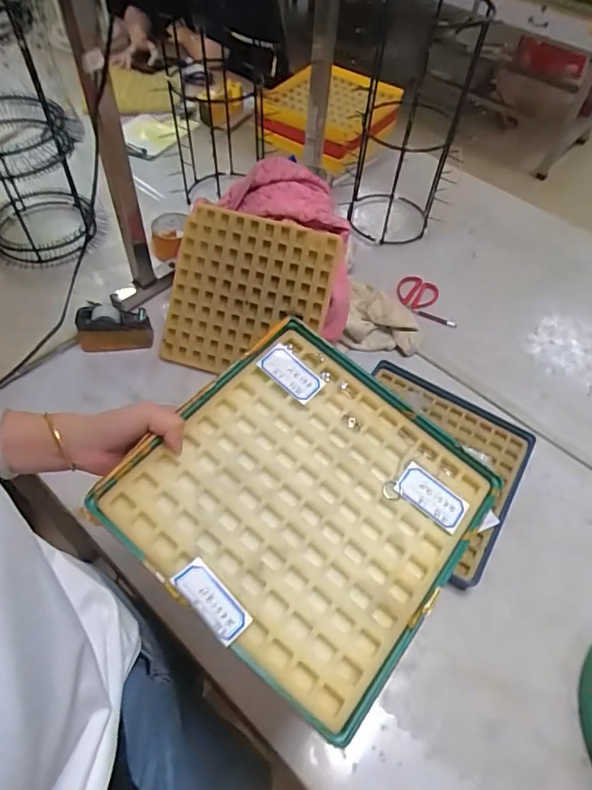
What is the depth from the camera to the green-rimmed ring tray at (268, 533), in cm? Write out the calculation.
Edges: (130, 449), (385, 685)
Physical size across the view ≈ 31.0 cm
Apparent size = √((385 − 130)² + (685 − 449)²) = 347 px
Focal length ≈ 490 px
Depth = focal length × physical size ÷ apparent size = 490 × 31.0 ÷ 347 = 43.8 cm
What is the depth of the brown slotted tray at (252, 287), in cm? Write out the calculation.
Edges: (252, 215), (214, 373)
Physical size across the view ≈ 26.6 cm
Apparent size = √((252 − 214)² + (373 − 215)²) = 163 px
Depth = focal length × physical size ÷ apparent size = 490 × 26.6 ÷ 163 = 80.0 cm
